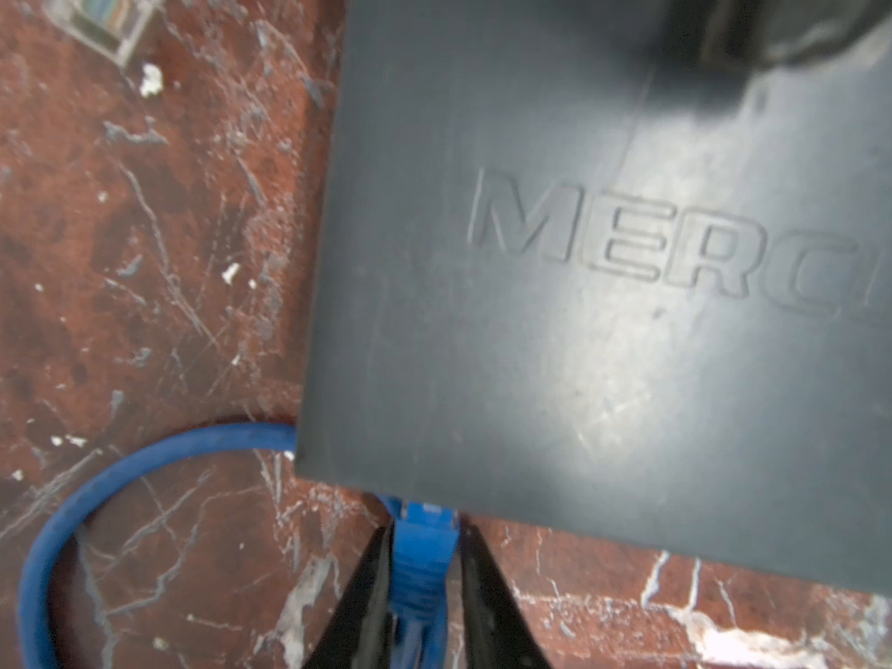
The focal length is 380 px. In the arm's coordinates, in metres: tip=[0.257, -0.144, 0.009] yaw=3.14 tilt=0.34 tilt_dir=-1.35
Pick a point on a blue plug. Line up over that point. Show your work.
Blue plug: pixel (423, 573)
Going straight down, the gripper lands at: (425, 550)
Gap right in the picture ~ 0.000 m
Gap up in the picture ~ 0.004 m
Picture right, in the arm's axes = (cos(yaw), sin(yaw)) = (cos(3.14), sin(3.14)) = (-1.000, 0.002)
Picture up, in the arm's axes = (-sin(yaw), cos(yaw)) = (-0.002, -1.000)
Move = gap right * picture right + gap up * picture up = 0.000 * (-1.000, 0.002) + 0.004 * (-0.002, -1.000) = (0.000, -0.004) m
Target = tip + move = (0.257, -0.144) + (0.000, -0.004) = (0.257, -0.148) m
Length of the move = sqrt(0.000**2 + (-0.004)**2) = 0.004 m
Already lined up (within 0.02 m)? 0.004 < 0.02, so yes
